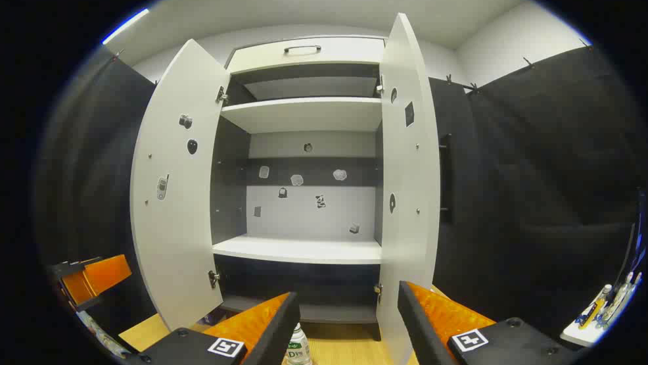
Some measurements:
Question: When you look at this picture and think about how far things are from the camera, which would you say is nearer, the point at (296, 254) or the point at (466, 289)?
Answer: point at (296, 254)

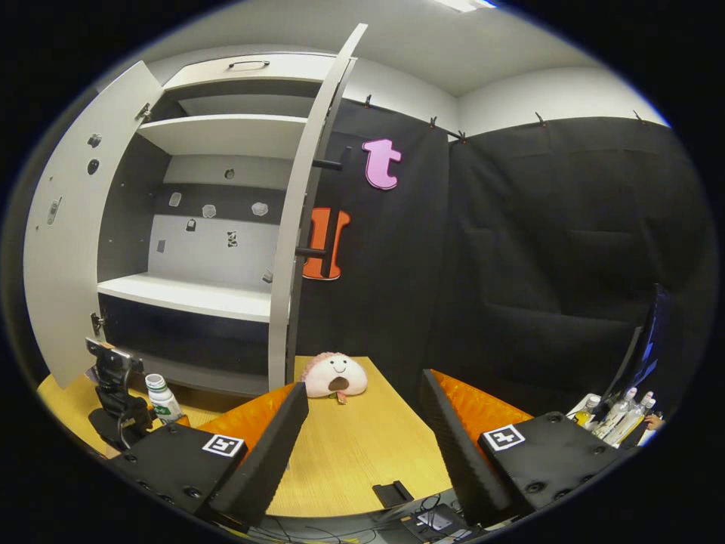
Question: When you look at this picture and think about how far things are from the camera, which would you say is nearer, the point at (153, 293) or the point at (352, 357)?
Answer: point at (153, 293)

